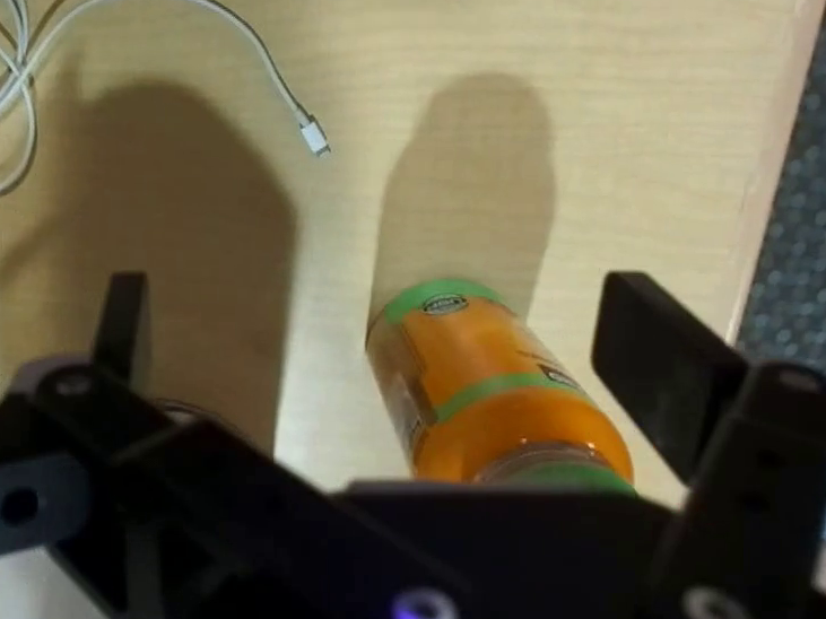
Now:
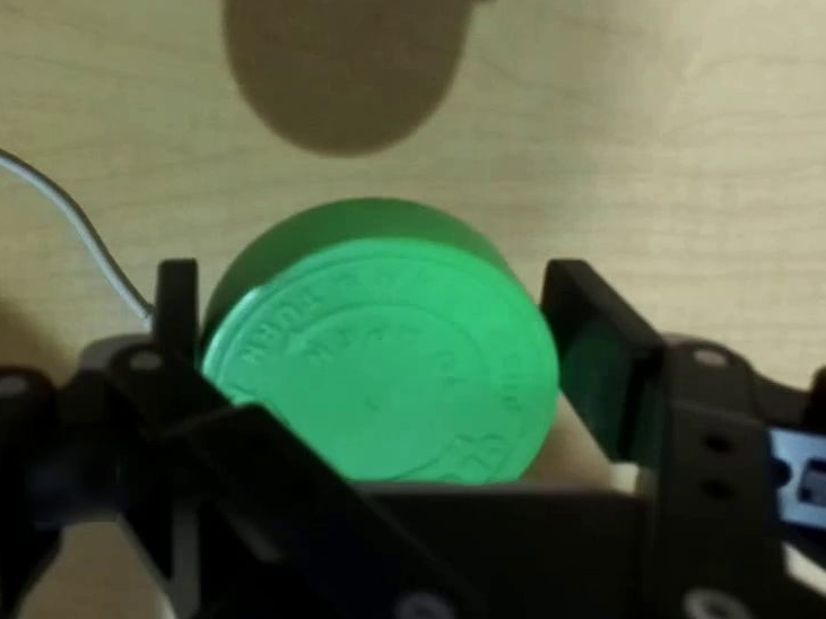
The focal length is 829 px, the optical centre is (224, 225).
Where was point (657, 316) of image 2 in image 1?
[598, 117]
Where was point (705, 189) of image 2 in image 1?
[630, 39]
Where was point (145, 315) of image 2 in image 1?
[297, 109]
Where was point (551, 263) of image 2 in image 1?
moved
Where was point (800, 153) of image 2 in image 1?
[683, 19]
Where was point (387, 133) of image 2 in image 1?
out of view
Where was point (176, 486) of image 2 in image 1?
on the gripper
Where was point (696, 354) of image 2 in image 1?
on the gripper
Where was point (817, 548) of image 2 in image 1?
on the gripper
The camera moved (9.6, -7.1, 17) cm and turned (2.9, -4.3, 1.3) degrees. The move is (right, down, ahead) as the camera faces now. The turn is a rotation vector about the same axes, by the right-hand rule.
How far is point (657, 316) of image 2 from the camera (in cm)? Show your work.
Match in image 1: (598, 117)
Lens distortion: small
With the camera's turn undone = (598, 117) rotated by (-2.9, 4.3, -1.3) degrees = (671, 147)
Shift in y = 147 − 316 = -169 px
Pixels from centre = 147 − 225 = -78 px
Depth = (focal length × move down − pixels from centre × move ahead) / shift = (829 × (-7.1) − (-78) × 17) / (-169) = (-5885.9 − (-1326)) / (-169) = -4559.9 / (-169) = 27.0 cm
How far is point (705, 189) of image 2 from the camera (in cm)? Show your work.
Match in image 1: (630, 39)
Lens distortion: small
With the camera's turn undone = (630, 39) rotated by (-2.9, 4.3, -1.3) degrees = (701, 66)
Shift in y = 66 − 189 = -123 px
Pixels from centre = 66 − 225 = -159 px
Depth = (focal length × move down − pixels from centre × move ahead) / shift = (829 × (-7.1) − (-159) × 17) / (-123) = (-5885.9 − (-2703)) / (-123) = -3182.9 / (-123) = 25.9 cm
